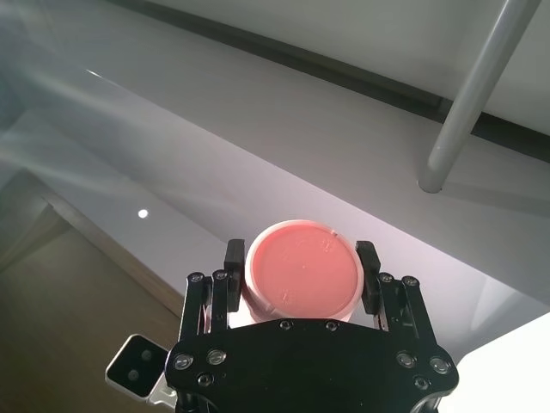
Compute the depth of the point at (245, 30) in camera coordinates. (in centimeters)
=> 106.8 centimeters
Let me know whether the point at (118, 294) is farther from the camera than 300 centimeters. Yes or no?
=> no
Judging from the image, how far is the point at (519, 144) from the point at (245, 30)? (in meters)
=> 0.836 meters
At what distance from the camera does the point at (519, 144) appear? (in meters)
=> 0.783 meters
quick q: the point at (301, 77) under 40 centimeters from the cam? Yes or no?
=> no
